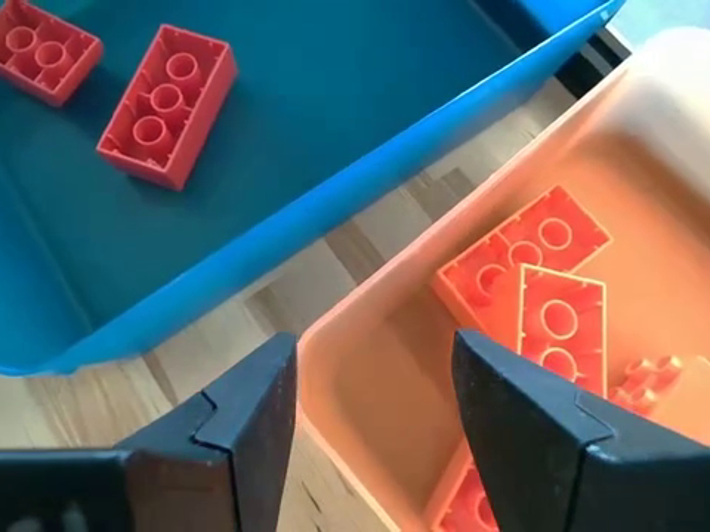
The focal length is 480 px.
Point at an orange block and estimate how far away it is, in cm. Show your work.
Position in the image: (550, 237)
Endpoints: (450, 310), (585, 212)
Apparent size = √((585 - 450)² + (310 - 212)²) = 167 px
Physical size ≈ 6.8 cm
Distance from the camera = focal length · physical size / apparent size = 480 · 6.8 / 167 = 19.5 cm
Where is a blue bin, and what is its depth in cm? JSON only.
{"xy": [83, 259], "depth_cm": 20.8}
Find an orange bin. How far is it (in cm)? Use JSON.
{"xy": [669, 152], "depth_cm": 20.3}
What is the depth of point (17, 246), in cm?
18.7
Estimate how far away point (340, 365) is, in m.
0.198
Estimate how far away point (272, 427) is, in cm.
8.0
